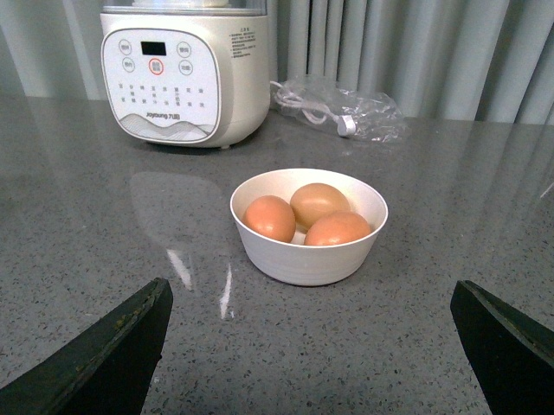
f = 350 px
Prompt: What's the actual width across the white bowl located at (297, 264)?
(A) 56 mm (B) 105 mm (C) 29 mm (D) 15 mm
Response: B

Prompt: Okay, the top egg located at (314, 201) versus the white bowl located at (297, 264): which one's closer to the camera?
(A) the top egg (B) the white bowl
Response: B

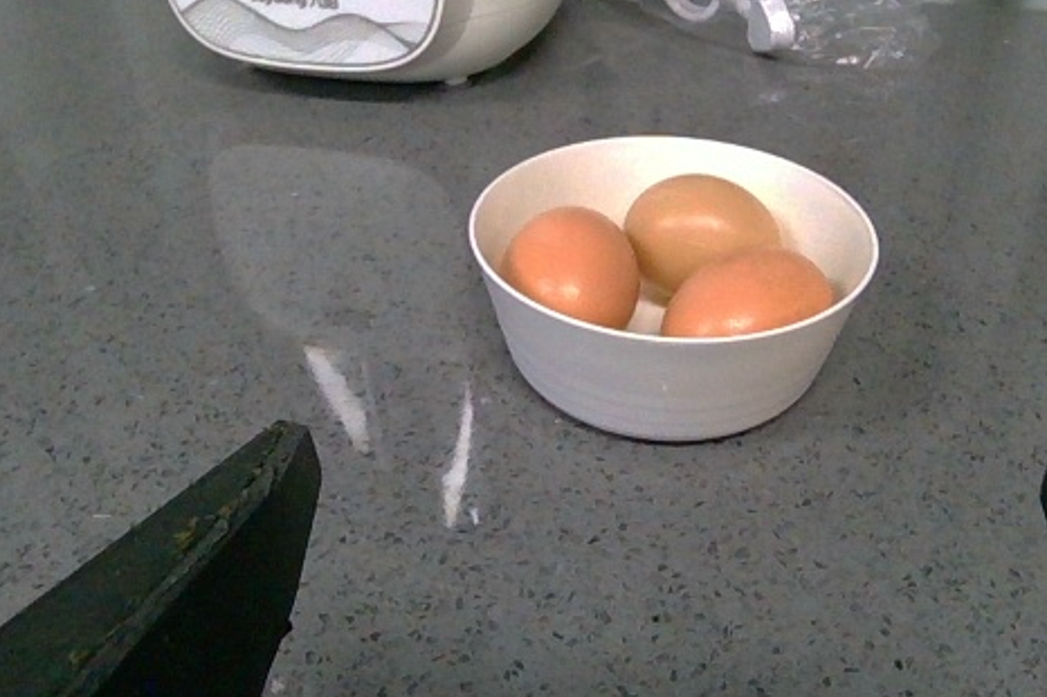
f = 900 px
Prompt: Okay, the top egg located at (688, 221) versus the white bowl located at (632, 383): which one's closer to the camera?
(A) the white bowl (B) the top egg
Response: A

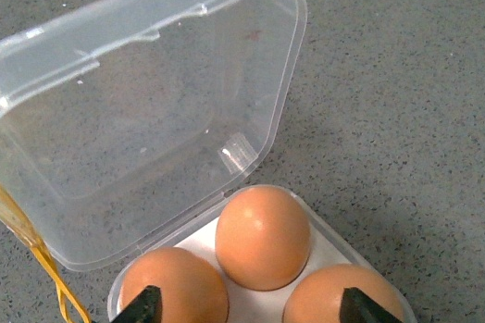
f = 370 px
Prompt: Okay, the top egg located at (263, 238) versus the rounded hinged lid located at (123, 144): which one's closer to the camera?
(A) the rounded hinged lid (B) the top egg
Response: B

